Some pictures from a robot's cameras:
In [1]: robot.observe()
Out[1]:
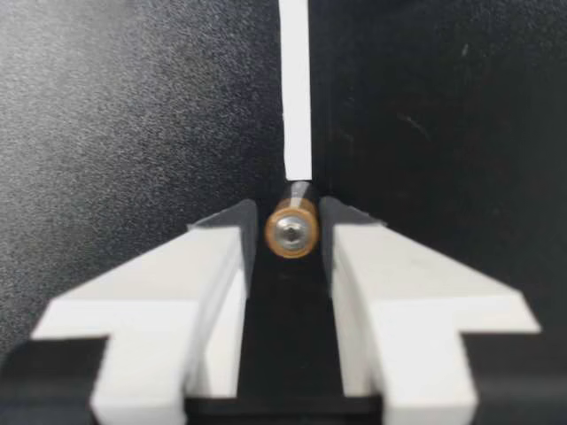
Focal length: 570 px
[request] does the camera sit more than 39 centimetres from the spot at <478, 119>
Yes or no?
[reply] No.
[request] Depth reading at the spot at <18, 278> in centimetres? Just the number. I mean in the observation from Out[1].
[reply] 20.5
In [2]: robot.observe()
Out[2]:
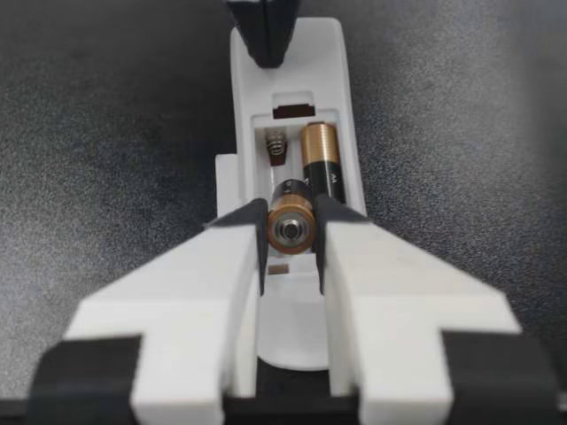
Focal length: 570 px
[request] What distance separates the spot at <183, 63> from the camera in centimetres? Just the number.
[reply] 24.9
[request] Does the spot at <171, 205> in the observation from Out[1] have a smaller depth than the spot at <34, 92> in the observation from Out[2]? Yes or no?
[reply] Yes.
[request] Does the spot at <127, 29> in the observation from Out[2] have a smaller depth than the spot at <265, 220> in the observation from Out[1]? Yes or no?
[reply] No.
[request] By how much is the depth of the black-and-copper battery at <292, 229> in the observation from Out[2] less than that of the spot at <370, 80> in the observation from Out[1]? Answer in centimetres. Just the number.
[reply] 6.4
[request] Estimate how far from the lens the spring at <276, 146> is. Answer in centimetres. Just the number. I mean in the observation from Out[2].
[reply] 21.1
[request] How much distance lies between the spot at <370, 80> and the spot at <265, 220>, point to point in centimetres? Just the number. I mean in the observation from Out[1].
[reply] 5.9
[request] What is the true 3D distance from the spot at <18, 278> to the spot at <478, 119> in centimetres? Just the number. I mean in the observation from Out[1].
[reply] 17.2
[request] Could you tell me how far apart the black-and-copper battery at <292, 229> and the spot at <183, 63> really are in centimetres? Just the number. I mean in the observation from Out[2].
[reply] 15.2
